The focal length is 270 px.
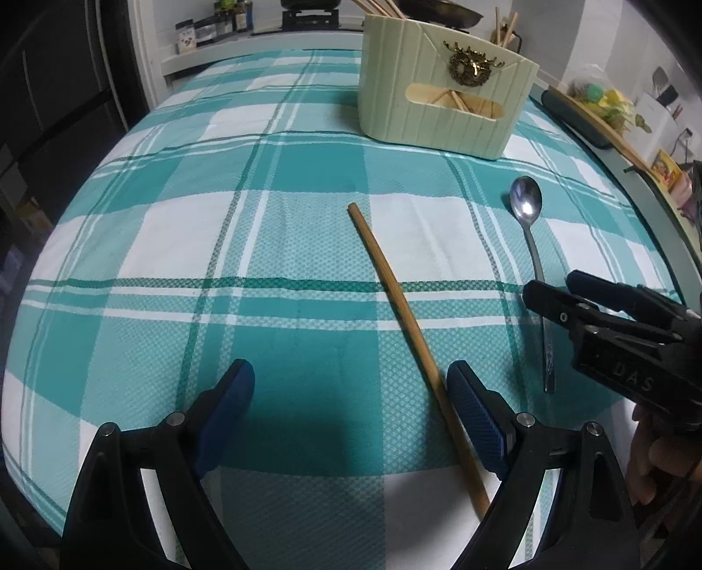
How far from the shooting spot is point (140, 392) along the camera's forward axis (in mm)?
104

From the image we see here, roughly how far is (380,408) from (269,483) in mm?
61

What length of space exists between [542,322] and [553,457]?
11.0 centimetres

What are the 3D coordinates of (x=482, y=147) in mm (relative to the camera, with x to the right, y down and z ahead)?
(135, -144, 222)

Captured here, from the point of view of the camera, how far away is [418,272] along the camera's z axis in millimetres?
152

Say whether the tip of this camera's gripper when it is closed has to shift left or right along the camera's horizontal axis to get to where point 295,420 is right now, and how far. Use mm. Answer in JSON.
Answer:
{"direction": "left", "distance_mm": 23}

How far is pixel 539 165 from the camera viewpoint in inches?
9.89

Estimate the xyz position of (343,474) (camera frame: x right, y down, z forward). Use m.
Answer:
(-0.002, 0.079, 0.097)

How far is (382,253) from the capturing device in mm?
156

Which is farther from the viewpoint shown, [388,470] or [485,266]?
[485,266]

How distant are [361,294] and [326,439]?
0.075m

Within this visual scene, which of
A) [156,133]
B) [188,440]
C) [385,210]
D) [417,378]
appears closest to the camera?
[188,440]

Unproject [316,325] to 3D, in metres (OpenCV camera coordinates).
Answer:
(-0.016, 0.017, 0.132)

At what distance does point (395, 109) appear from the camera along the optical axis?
195 mm

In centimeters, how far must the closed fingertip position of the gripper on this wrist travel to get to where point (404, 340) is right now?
3.0

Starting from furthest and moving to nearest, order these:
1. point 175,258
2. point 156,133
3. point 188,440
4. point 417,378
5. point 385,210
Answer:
point 156,133 > point 385,210 > point 175,258 > point 417,378 > point 188,440

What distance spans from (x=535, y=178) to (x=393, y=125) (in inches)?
6.79

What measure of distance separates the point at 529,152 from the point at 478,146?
0.416ft

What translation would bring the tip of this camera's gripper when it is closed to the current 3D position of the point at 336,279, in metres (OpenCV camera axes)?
(-0.006, -0.041, 0.016)

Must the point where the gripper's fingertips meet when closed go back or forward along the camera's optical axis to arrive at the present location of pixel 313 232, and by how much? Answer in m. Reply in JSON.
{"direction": "forward", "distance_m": 0.032}

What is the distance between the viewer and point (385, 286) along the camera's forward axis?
14.6 cm

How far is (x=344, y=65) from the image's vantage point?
393 mm

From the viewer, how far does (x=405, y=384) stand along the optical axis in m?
0.119

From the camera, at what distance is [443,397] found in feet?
0.377

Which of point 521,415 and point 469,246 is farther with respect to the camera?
point 469,246

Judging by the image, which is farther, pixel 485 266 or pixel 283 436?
pixel 485 266

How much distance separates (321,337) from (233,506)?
0.094 m
